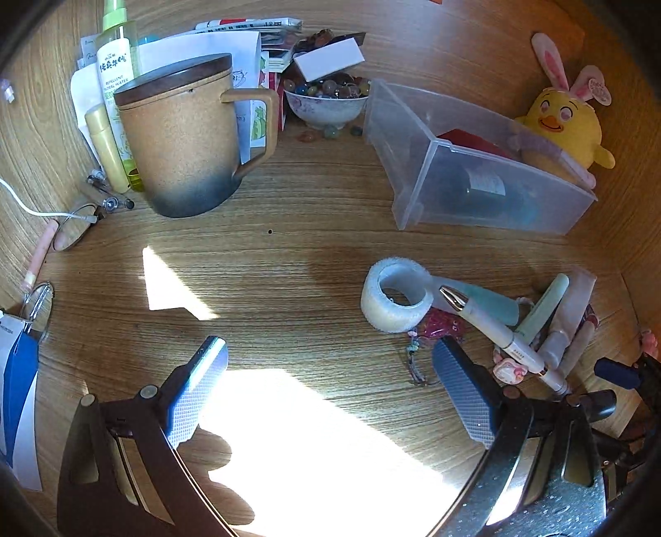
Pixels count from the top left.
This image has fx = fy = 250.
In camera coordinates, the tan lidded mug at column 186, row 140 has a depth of 12.7 cm.
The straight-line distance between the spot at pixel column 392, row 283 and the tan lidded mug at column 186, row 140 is 15.9 cm.
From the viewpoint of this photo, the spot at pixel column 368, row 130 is 25.8 cm away.
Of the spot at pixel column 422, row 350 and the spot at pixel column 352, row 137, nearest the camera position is the spot at pixel column 422, row 350.
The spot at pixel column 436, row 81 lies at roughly 28.3 cm from the camera.
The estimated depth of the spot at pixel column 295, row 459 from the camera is 9.6 cm.
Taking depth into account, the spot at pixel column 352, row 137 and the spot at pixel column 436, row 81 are 18.3 cm apart.
